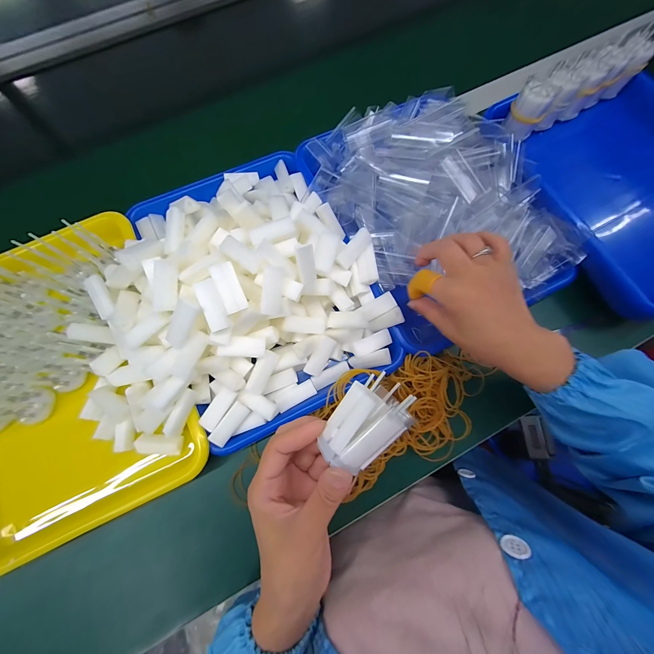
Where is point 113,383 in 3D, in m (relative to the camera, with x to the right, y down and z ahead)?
(-0.231, 0.062, 0.307)

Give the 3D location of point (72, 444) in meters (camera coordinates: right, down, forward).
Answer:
(-0.345, 0.160, 0.383)

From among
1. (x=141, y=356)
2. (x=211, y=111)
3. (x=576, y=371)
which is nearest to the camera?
(x=576, y=371)

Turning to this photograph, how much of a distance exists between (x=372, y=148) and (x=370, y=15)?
1763mm

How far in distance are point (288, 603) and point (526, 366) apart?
0.846 feet

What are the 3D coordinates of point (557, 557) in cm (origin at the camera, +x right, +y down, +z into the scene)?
(17.5, 17.5, 21.5)

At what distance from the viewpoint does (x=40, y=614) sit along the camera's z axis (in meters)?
0.287

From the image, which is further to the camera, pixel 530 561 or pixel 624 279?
pixel 624 279

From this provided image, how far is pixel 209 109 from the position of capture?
1.447 m

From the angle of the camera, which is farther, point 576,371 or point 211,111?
point 211,111

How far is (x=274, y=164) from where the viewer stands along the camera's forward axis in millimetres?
392

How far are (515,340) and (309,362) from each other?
0.195 meters

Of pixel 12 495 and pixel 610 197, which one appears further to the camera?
pixel 610 197

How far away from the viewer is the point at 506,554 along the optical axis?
219 millimetres

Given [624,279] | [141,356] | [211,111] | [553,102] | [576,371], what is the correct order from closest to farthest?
[576,371]
[141,356]
[624,279]
[553,102]
[211,111]

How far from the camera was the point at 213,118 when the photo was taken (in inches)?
58.52

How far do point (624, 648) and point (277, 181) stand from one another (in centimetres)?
49.9

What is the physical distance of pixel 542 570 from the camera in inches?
8.04

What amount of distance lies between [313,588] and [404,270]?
303 millimetres

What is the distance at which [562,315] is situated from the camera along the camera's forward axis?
37.9cm

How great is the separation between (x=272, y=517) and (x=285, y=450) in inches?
1.83

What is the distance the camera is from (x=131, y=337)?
279 mm

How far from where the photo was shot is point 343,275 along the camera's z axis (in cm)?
30.9
